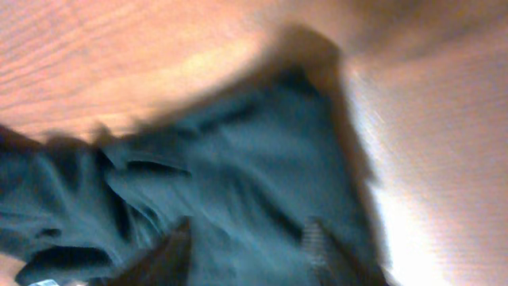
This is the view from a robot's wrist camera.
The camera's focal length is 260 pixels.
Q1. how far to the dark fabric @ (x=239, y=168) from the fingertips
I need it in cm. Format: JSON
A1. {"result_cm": 6.8}

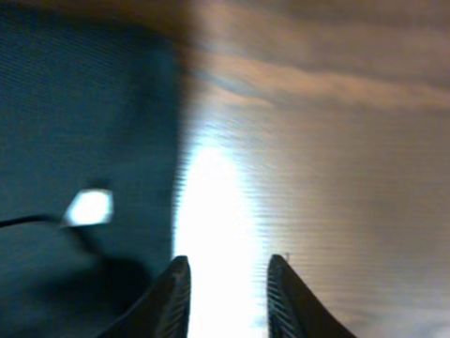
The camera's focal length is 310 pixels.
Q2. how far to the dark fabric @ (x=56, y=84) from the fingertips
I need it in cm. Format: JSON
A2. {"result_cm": 13.6}

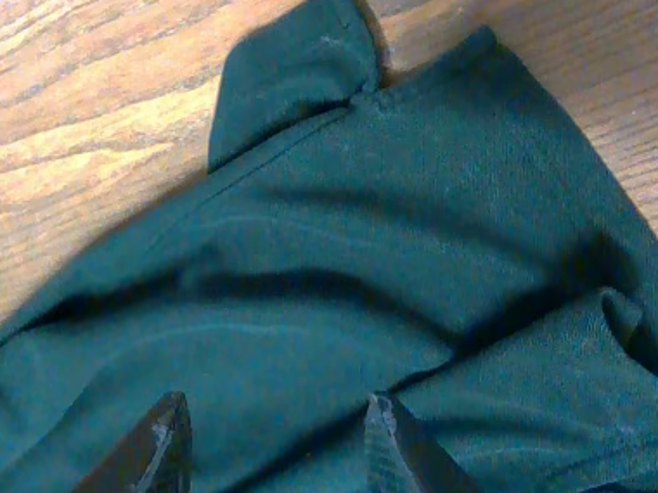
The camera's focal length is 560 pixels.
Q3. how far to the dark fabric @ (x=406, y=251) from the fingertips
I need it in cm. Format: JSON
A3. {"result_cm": 13.1}

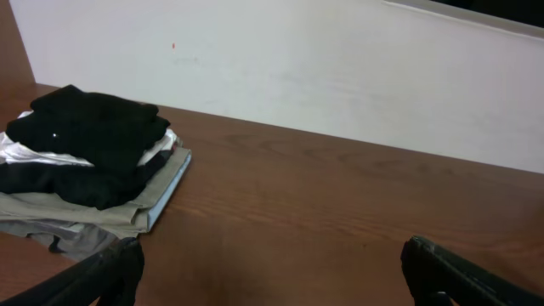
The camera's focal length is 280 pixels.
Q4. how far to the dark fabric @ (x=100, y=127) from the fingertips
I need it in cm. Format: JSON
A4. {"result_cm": 43.8}

